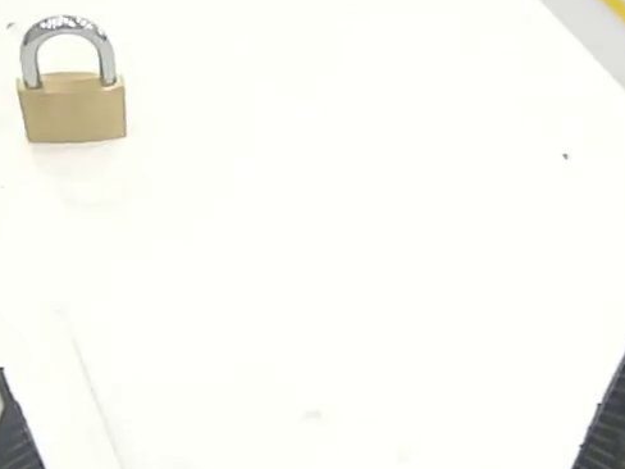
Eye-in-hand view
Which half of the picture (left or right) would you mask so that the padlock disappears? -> Left.
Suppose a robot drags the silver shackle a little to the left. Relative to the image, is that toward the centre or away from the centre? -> Away from the centre.
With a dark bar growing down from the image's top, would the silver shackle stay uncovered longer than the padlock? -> No.
